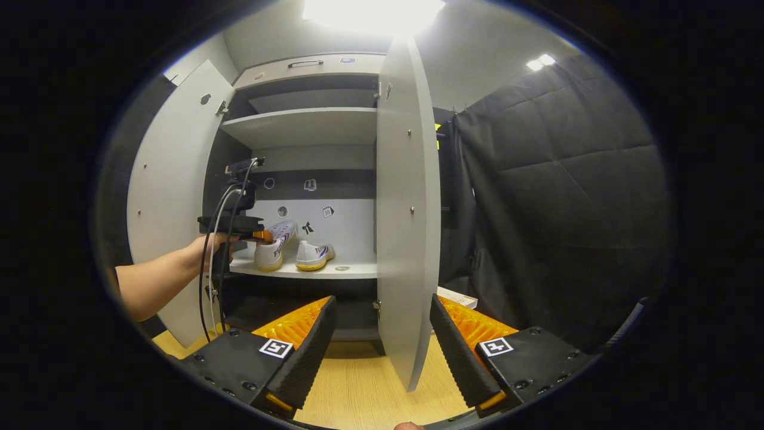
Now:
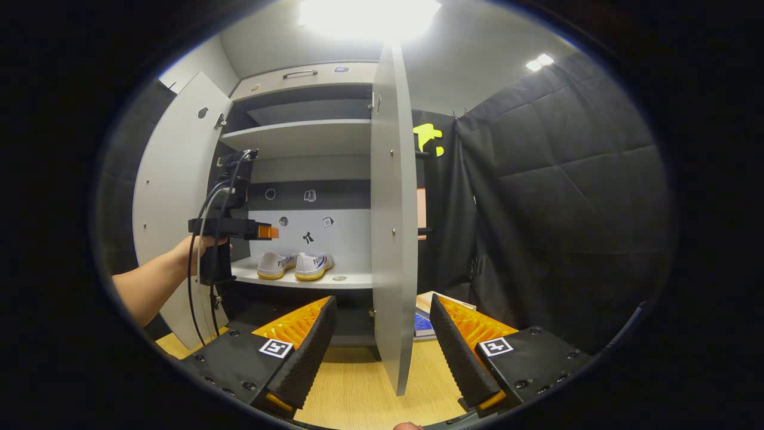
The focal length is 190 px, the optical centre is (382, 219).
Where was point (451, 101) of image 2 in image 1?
[451, 96]
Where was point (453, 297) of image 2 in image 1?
[453, 292]
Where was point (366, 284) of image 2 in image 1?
[370, 274]
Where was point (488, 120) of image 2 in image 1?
[488, 116]
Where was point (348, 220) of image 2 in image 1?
[349, 210]
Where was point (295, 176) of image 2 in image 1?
[295, 165]
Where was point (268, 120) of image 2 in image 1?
[271, 108]
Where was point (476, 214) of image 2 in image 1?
[474, 208]
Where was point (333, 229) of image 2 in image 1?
[334, 219]
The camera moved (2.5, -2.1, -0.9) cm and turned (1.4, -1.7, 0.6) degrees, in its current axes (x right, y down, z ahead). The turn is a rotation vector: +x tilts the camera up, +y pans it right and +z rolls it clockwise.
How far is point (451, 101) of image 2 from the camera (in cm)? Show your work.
Match in image 1: (451, 96)
Lens distortion: too large to triangulate
Depth by eye ≈ 104.6 cm
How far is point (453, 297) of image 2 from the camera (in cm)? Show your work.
Match in image 1: (453, 292)
Lens distortion: too large to triangulate
Depth by eye ≈ 100.0 cm
